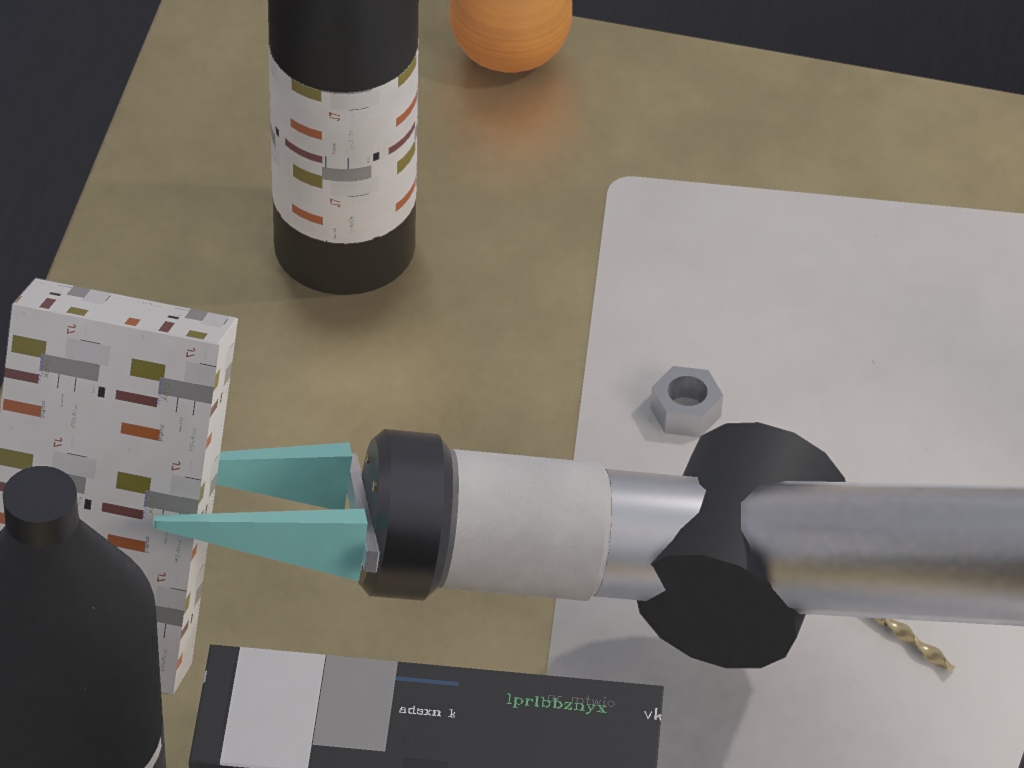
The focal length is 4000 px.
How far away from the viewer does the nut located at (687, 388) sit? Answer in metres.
~2.1m.
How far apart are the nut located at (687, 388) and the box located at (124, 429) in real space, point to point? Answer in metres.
~0.4m.
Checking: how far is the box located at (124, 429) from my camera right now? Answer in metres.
~1.8m.
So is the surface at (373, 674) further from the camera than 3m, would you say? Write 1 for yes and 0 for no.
0
